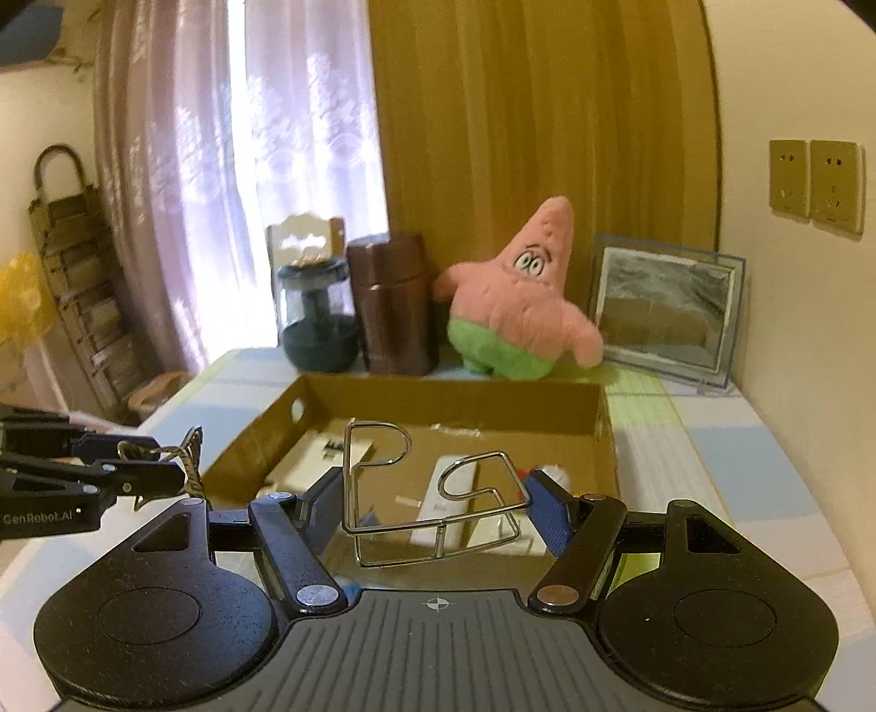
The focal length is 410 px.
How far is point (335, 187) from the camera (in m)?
1.337
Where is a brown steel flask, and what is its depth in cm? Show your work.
Pixel: (390, 280)
Edges: (357, 311), (431, 299)
Span in the image = √((431 - 357)² + (311 - 299)²) = 75 px
Actual span ≈ 10.1 cm
Distance = focal length · actual span / span in the image = 410 · 10.1 / 75 = 55.2 cm
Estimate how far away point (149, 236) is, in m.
1.524
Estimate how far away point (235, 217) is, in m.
1.418
